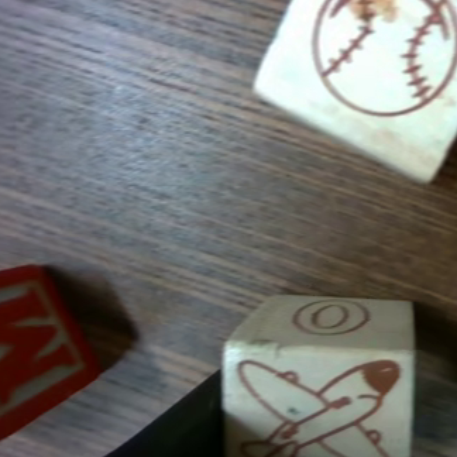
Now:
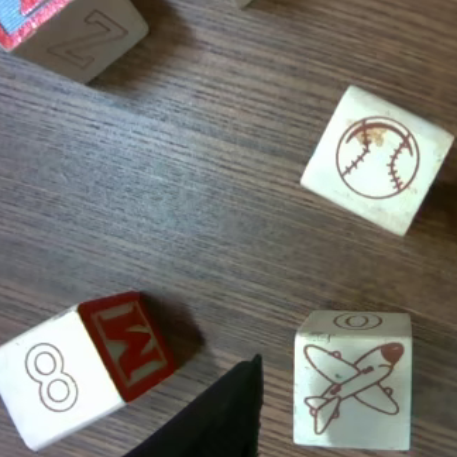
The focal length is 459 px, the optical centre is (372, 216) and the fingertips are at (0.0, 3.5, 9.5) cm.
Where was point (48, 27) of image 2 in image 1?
out of view
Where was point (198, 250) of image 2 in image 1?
[123, 206]
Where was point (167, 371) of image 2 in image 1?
[84, 378]
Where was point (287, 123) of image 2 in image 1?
[247, 12]
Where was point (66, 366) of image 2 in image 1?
out of view
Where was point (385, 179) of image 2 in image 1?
[399, 82]
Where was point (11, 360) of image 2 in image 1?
out of view
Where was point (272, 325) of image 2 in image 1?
[233, 313]
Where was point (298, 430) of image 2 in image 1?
out of view
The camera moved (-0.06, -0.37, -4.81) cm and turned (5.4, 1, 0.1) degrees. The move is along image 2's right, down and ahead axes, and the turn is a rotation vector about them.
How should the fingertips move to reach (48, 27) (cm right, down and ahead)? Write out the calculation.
Same point in image 1: out of view, so can't triangulate
Estimated depth ~ 12.2 cm
Right of the camera = (x - centre x) * depth / focal length = (48 - 372) * 12.2 / 459 = -8.6 cm
Down from the camera = (y - centre y) * depth / focal length = (27 - 216) * 12.2 / 459 = -5.0 cm
From the fingertips = (right, down, depth) - fingertips = (-8.6, -5.0, 12.2) - (0.0, 3.5, 9.5) = (-8.6, -8.5, 2.7) cm
Between the fingers? no
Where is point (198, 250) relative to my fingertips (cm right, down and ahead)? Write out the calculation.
Same point in image 1: (123, 206)
Lens distortion: small
With the camera's turn undone = (123, 206) rotated by (-5.4, -1, -0.1) degrees = (112, 250)
Disparity in x = 112 - 198 = -86 px
Pixels from centre = 112 - 372 = -260 px
Depth = (focal length * move right - pixels from centre * move ahead) / disparity = (459 * (-0.06) - (-260) * (-4.81)) / (-86) = (-27.54 - 1250.6) / (-86) = -1278.14 / (-86) = 14.9 cm
Right of the camera = (x - centre x) * depth / focal length = (198 - 372) * 14.9 / 459 = -5.6 cm
Down from the camera = (y - centre y) * depth / focal length = (250 - 216) * 14.9 / 459 = 1.1 cm
From the fingertips = (right, down, depth) - fingertips = (-5.6, 1.1, 14.9) - (0.0, 3.5, 9.5) = (-5.6, -2.4, 5.4) cm
Between the fingers? no
